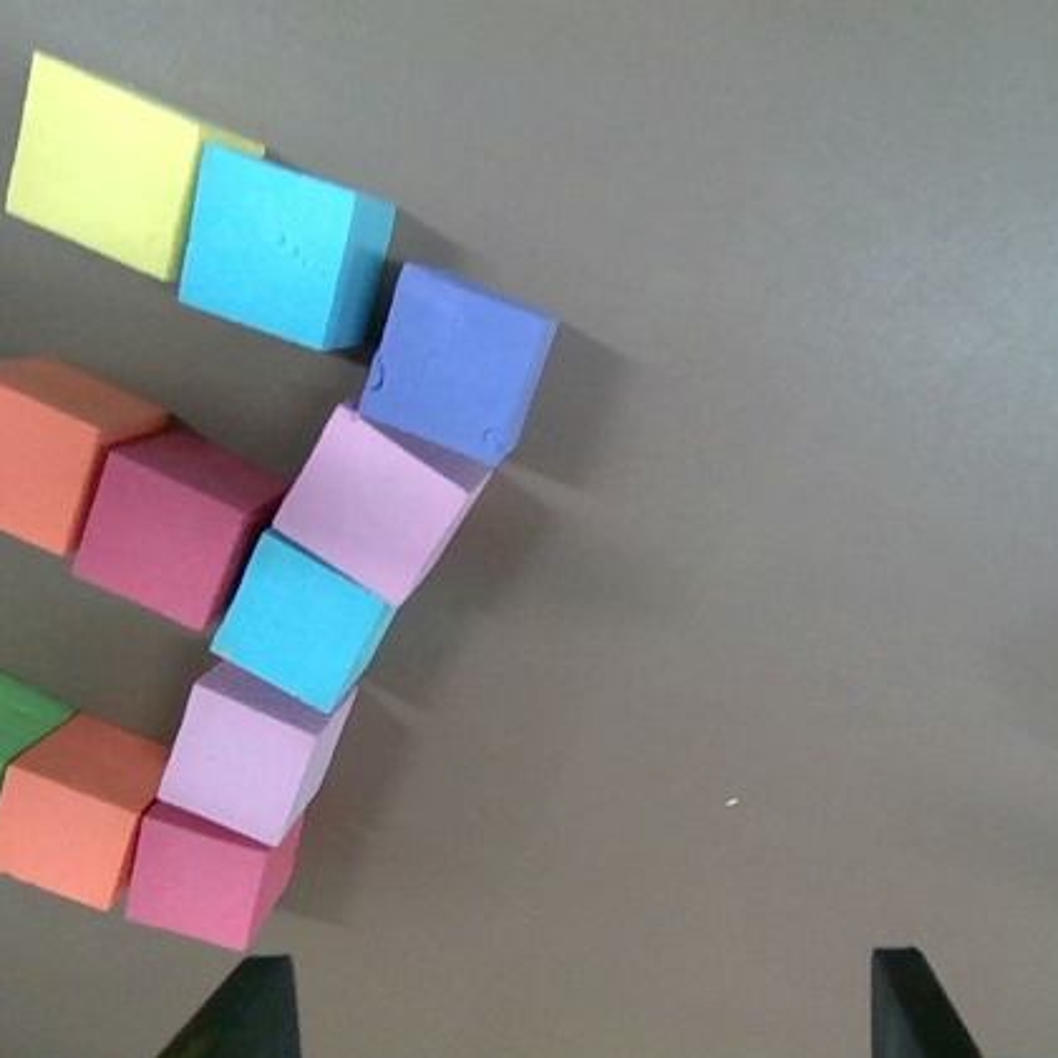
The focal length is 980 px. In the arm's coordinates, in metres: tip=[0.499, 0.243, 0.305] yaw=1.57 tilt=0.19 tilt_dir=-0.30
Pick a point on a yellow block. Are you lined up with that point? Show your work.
Yellow block: at (104, 164)
Where the gripper would land: (657, 539)
Offset right in the picture ≈ -0.204 m
Offset up in the picture ≈ 0.158 m
Picture right, in the arm's axes = (cos(yaw), sin(yaw)) = (cos(1.57), sin(1.57)) = (0.001, 1.000)
Picture up, in the arm's axes = (-sin(yaw), cos(yaw)) = (-1.000, 0.001)
Move = offset right × picture right + offset up × picture up = -0.204 × (0.001, 1.000) + 0.158 × (-1.000, 0.001) = (-0.158, -0.204) m
New position = tip + move = (0.499, 0.243) + (-0.158, -0.204) = (0.341, 0.039) m
Length of the move = √((-0.158)² + (-0.204)²) = 0.258 m
Lined up (within 0.02 m)? 0.258 ≥ 0.02, so no
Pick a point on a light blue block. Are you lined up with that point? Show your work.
Light blue block: at (301, 628)
Where the gripper would land: (657, 539)
Offset right in the picture ≈ -0.150 m
Offset up in the picture ≈ -0.025 m
Picture right, in the arm's axes = (cos(yaw), sin(yaw)) = (cos(1.57), sin(1.57)) = (0.001, 1.000)
Picture up, in the arm's axes = (-sin(yaw), cos(yaw)) = (-1.000, 0.001)
Move = offset right × picture right + offset up × picture up = -0.150 × (0.001, 1.000) + (-0.025) × (-1.000, 0.001) = (0.025, -0.150) m
New position = tip + move = (0.499, 0.243) + (0.025, -0.150) = (0.524, 0.093) m
Length of the move = √(0.025² + (-0.150)²) = 0.152 m
Lined up (within 0.02 m)? 0.152 ≥ 0.02, so no
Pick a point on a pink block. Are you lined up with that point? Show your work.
Pink block: at (379, 502)
Where the gripper would land: (657, 539)
Offset right in the picture ≈ -0.111 m
Offset up in the picture ≈ 0.030 m
Picture right, in the arm's axes = (cos(yaw), sin(yaw)) = (cos(1.57), sin(1.57)) = (0.001, 1.000)
Picture up, in the arm's axes = (-sin(yaw), cos(yaw)) = (-1.000, 0.001)
Move = offset right × picture right + offset up × picture up = -0.111 × (0.001, 1.000) + 0.030 × (-1.000, 0.001) = (-0.030, -0.111) m
New position = tip + move = (0.499, 0.243) + (-0.030, -0.111) = (0.469, 0.132) m
Length of the move = √((-0.030)² + (-0.111)²) = 0.115 m
Lined up (within 0.02 m)? 0.115 ≥ 0.02, so no
